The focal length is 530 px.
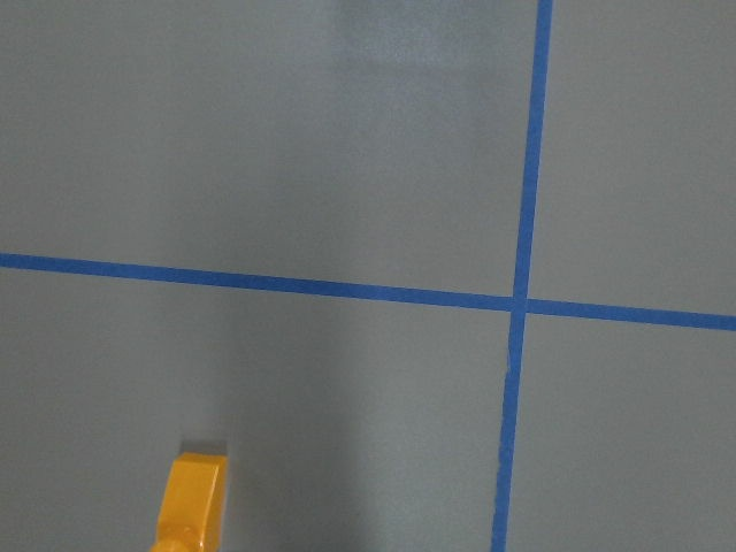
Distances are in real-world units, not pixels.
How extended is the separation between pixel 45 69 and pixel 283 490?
0.340 metres

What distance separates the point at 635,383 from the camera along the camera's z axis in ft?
1.183

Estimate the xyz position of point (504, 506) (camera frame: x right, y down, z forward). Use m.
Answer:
(0.092, 0.158, 0.362)

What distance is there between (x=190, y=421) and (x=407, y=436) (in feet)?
0.495

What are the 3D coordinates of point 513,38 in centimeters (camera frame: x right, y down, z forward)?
(9.9, -16.2, 36.5)

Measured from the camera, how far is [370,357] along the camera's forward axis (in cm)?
36.6

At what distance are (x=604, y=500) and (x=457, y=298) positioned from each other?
6.68 inches

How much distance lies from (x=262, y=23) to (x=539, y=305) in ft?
0.897

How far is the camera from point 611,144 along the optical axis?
0.362m

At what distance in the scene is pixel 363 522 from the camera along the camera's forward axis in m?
0.365

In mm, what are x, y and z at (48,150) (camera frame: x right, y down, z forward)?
(-226, -88, 374)

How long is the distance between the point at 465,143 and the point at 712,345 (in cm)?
21.7

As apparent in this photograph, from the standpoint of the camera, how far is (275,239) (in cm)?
36.9

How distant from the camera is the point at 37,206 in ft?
1.225

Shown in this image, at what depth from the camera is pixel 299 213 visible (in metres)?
0.368

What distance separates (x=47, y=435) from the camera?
1.219 feet

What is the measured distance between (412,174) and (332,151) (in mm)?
57

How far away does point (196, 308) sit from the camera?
37.0cm
